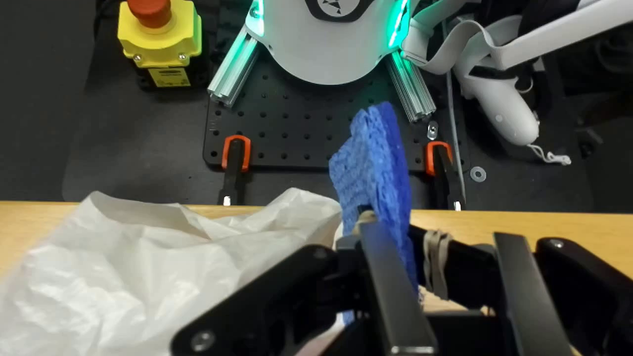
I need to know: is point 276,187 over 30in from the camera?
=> no
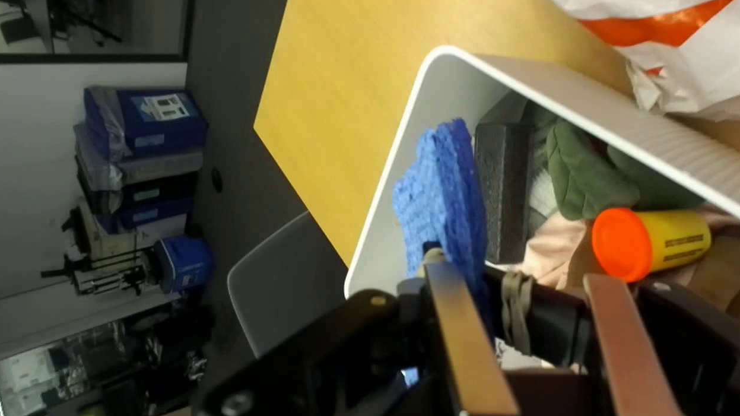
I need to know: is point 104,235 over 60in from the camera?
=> yes
